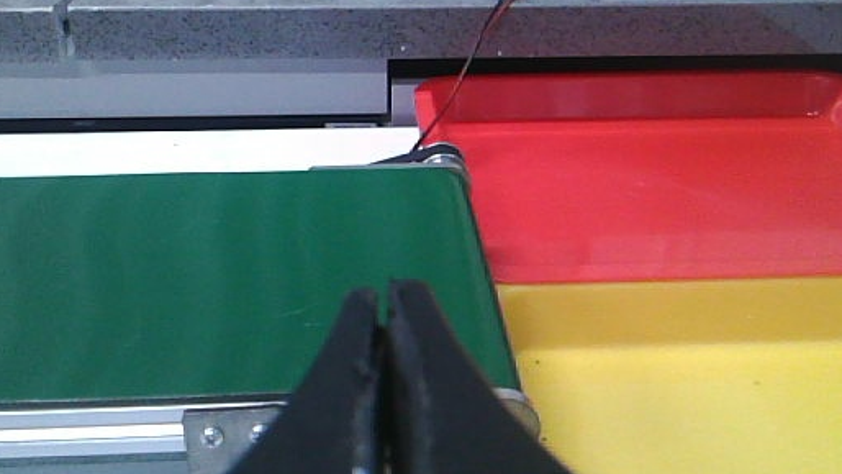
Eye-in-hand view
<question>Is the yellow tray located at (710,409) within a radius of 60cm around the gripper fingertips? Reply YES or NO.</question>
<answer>YES.</answer>
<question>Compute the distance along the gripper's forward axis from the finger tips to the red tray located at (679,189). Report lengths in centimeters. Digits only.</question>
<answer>35.6</answer>
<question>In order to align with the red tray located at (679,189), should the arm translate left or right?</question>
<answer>right</answer>
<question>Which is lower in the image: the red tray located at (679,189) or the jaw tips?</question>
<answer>The jaw tips.</answer>
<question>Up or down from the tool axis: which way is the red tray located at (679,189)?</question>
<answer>down</answer>
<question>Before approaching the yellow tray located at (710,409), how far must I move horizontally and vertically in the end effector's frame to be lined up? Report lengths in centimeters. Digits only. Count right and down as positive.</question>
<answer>[13.5, 15.6]</answer>
